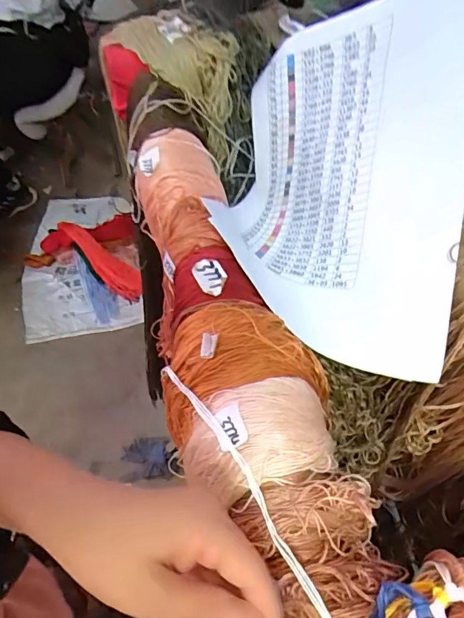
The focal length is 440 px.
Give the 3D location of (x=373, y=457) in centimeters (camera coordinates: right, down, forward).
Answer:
(12.2, 12.9, 36.0)

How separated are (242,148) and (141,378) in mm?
1102

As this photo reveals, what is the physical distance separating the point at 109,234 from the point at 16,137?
0.59 m

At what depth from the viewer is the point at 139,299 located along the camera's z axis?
159.4 cm

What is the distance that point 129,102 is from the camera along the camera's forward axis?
45.7cm

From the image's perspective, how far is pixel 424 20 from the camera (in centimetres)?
35.9

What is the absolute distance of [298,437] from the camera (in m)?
0.26

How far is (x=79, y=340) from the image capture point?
1512 mm

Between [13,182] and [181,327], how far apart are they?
5.892 ft

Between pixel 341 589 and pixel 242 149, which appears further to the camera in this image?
pixel 242 149

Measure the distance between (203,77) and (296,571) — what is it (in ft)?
1.36

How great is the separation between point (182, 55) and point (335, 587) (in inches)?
16.96

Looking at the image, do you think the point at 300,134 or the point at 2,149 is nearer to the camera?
the point at 300,134

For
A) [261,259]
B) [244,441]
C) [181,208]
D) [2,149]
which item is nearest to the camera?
[244,441]

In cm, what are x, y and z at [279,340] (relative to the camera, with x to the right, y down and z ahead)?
(3.2, 2.3, 29.3)

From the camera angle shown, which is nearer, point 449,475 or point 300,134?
point 449,475

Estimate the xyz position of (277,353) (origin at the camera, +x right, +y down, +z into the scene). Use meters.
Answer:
(0.030, 0.031, 0.286)

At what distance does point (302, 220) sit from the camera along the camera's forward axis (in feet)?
1.34

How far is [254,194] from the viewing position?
464 mm

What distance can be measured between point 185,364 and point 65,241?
152.5cm

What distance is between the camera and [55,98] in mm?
1500

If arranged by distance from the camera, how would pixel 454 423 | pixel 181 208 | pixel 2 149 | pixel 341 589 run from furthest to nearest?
pixel 2 149 > pixel 181 208 > pixel 454 423 > pixel 341 589

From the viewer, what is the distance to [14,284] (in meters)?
1.58
